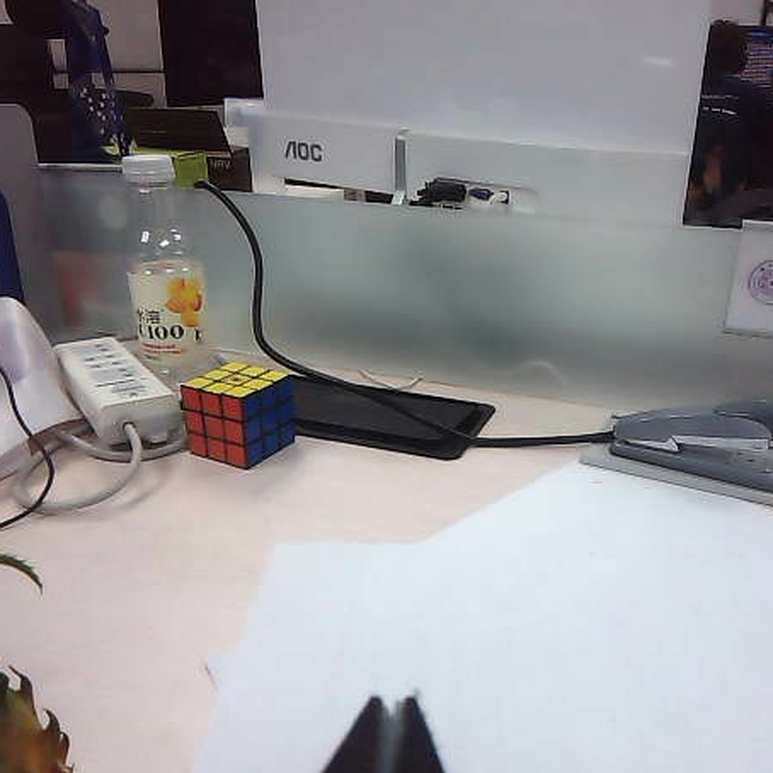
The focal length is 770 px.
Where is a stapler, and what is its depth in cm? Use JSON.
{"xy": [709, 441], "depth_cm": 56.8}
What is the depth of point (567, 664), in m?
0.393
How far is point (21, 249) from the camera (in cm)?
79.4
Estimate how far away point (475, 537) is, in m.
0.499
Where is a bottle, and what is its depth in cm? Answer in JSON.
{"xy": [167, 288], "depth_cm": 67.7}
